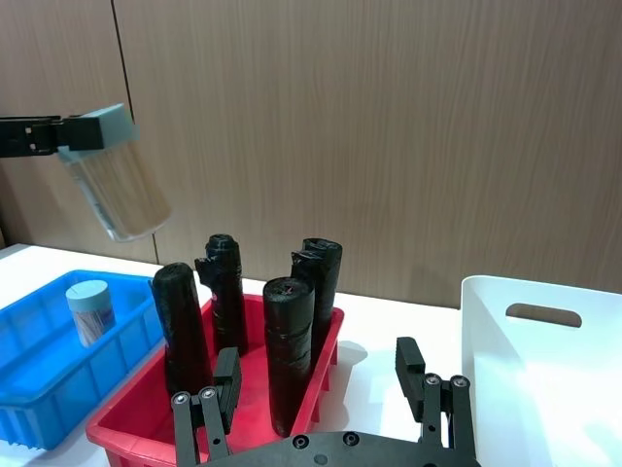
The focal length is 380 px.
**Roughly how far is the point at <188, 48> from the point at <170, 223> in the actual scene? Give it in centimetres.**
about 30.8 centimeters

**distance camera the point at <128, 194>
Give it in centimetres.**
about 24.6 centimeters

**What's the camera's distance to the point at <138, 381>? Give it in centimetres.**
about 36.3 centimeters

